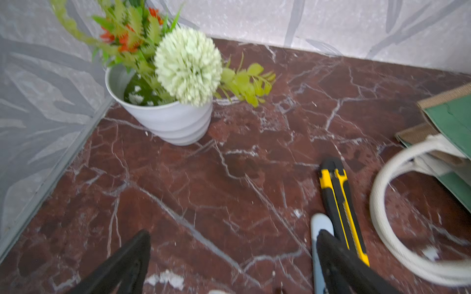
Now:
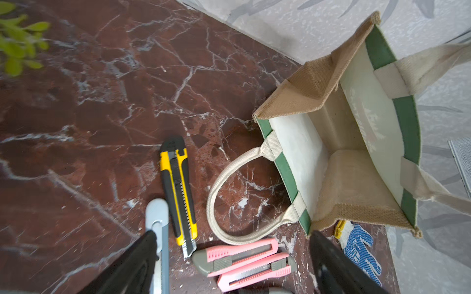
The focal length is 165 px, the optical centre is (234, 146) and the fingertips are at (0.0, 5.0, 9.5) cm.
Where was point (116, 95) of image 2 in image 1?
[282, 125]
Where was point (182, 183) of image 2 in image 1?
[345, 204]
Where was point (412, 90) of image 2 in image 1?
out of view
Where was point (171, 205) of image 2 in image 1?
[336, 224]
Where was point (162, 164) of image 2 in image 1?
[323, 181]
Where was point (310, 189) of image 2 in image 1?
out of view
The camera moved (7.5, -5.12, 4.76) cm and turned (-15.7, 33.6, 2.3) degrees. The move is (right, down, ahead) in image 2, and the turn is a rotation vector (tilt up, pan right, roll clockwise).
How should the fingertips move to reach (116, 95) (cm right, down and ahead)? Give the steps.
Same point in image 1: (282, 125)
Lens distortion: small
Without the rotation = (282, 125) rotated by (15.7, -33.6, -2.3) degrees = (180, 74)
Shift in x = 180 − 116 = 64 px
Pixels from centre = 180 − 234 = -54 px
Depth = (focal length × move right − pixels from centre × move ahead) ÷ shift = (165 × 7.5 − (-54) × 4.76) ÷ 64 = (1237.5 − (-257.04)) ÷ 64 = 1494.54 ÷ 64 = 23.4 cm
Right of the camera ≈ -16.8 cm
Down from the camera ≈ -6.8 cm
Offset = (right, down, depth) − fingertips = (-16.8, -6.8, 23.4) − (0.0, 5.0, 9.5) = (-16.8, -11.8, 13.9) cm
Is that point where the fingertips would close? no
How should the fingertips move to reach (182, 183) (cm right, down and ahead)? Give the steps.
Same point in image 1: (345, 204)
Lens distortion: small
Without the rotation = (345, 204) rotated by (15.7, -33.6, -2.3) degrees = (233, 148)
Shift in x = 233 − 182 = 51 px
Pixels from centre = 233 − 234 = -1 px
Depth = (focal length × move right − pixels from centre × move ahead) ÷ shift = (165 × 7.5 − (-1) × 4.76) ÷ 51 = (1237.5 − (-4.76)) ÷ 51 = 1242.26 ÷ 51 = 24.4 cm
Right of the camera ≈ -7.7 cm
Down from the camera ≈ 5.2 cm
Offset = (right, down, depth) − fingertips = (-7.7, 5.2, 24.4) − (0.0, 5.0, 9.5) = (-7.7, 0.2, 14.9) cm
Is that point where the fingertips would close? no
